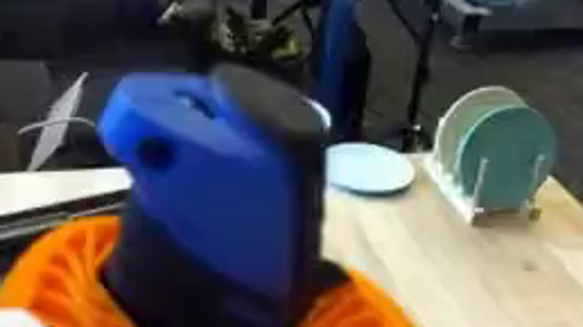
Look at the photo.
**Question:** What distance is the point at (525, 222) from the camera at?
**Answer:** Roughly 0.91 meters

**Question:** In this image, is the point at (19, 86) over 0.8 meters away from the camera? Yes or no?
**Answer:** Yes

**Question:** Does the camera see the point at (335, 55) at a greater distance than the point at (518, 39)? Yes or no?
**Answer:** No

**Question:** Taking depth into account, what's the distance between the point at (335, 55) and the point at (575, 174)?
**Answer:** Roughly 0.87 meters

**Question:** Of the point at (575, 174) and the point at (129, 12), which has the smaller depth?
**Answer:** The point at (129, 12)

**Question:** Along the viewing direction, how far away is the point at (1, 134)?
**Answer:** Roughly 1.05 meters

